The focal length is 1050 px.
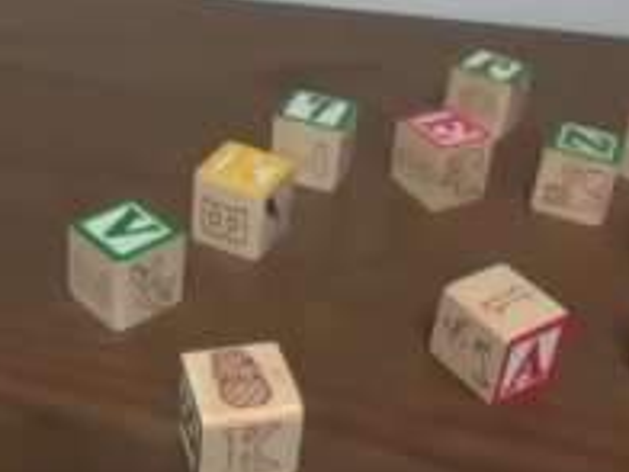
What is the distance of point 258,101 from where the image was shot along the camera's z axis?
0.511 meters

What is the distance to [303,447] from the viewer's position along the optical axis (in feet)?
1.084

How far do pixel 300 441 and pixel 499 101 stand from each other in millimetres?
221

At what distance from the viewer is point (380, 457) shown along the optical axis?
1.086 feet

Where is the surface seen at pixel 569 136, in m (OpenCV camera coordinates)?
(0.105, -0.042, 0.447)

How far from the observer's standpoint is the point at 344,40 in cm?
57.9

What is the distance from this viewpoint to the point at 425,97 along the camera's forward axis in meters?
0.532

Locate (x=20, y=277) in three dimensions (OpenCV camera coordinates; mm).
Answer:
(-109, 15, 379)

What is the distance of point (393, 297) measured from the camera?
39.6 cm

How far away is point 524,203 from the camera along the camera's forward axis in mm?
458

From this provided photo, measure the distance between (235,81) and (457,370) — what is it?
22.2 centimetres

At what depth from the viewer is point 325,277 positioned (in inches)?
15.83

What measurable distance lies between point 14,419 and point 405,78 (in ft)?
0.982

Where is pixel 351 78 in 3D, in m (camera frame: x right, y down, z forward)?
(0.018, -0.082, 0.541)

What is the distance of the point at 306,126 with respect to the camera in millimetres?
434
